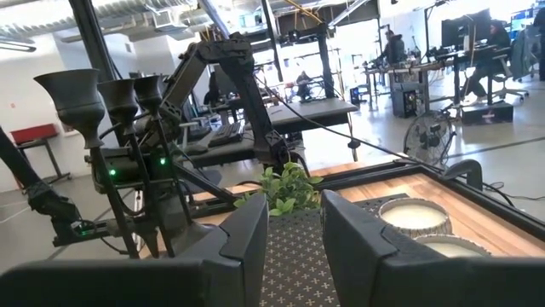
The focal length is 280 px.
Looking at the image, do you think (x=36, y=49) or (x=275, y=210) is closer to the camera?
(x=275, y=210)

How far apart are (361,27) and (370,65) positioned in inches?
25.03

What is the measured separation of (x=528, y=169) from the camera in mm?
2401

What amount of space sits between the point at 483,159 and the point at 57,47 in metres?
6.06

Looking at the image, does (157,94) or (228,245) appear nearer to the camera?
(228,245)

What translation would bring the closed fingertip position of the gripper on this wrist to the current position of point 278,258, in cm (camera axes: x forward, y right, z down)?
(18.1, -0.2, 9.2)

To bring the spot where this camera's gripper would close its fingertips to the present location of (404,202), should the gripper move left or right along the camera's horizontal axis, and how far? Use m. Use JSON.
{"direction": "right", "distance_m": 0.128}

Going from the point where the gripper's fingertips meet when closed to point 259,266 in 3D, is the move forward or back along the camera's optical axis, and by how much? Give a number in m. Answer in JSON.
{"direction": "back", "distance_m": 0.026}

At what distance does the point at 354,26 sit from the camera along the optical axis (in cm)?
460.8

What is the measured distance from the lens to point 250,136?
4.446 ft

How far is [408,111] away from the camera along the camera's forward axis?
4.45m

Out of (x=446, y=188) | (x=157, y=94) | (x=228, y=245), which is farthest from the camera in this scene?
(x=446, y=188)

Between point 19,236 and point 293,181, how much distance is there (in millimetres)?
4336

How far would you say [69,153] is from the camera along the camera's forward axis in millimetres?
4435

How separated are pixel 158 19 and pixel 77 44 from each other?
4.614 ft

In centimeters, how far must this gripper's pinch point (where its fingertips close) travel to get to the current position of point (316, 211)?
27.5

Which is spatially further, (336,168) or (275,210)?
(336,168)

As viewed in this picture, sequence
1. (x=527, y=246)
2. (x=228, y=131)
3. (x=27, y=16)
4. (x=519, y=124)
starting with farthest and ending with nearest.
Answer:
1. (x=27, y=16)
2. (x=519, y=124)
3. (x=228, y=131)
4. (x=527, y=246)

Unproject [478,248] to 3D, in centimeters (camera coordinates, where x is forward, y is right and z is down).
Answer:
(19.9, 15.2, 6.9)

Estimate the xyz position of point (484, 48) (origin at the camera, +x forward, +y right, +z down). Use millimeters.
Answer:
(3640, 2864, -1400)

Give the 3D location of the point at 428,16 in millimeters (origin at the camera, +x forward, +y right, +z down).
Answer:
(4146, 2407, -2072)

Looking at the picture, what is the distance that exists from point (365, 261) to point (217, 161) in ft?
3.90

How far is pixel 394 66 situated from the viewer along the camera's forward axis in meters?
4.41

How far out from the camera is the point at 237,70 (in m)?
0.61

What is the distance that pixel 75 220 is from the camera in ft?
2.53

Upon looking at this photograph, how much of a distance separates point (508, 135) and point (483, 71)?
110.9 centimetres

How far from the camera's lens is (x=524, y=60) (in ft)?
12.30
